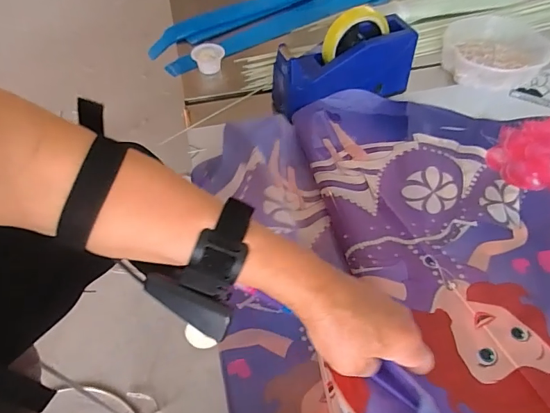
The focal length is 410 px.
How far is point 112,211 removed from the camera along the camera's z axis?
0.25 meters

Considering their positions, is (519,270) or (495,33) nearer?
(519,270)

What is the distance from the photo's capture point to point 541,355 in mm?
379

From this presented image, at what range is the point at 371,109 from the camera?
62.5 centimetres

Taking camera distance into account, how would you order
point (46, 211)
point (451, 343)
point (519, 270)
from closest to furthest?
1. point (46, 211)
2. point (451, 343)
3. point (519, 270)

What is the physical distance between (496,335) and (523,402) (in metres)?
0.06

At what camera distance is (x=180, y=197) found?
273mm

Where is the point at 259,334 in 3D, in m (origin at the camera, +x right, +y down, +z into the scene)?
(-0.017, 0.134, 0.412)

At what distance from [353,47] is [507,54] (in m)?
0.29

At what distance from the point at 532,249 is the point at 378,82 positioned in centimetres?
31.2

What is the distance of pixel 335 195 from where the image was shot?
1.626 ft

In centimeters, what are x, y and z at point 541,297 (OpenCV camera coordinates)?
(27.7, 9.6, 42.3)

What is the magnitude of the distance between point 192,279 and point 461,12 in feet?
2.45

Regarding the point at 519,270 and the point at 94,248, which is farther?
the point at 519,270

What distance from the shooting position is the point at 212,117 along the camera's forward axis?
0.63 metres

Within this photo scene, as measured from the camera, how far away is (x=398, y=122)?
621 millimetres

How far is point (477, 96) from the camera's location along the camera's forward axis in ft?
2.11

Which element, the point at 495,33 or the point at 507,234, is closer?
the point at 507,234

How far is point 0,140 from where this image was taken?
22.6cm

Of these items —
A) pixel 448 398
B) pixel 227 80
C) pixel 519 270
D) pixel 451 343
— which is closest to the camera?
pixel 448 398

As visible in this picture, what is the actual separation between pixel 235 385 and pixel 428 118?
0.47 m

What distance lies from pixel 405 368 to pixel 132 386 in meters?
0.68

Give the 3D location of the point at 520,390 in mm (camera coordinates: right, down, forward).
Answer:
(221, 166, 360)
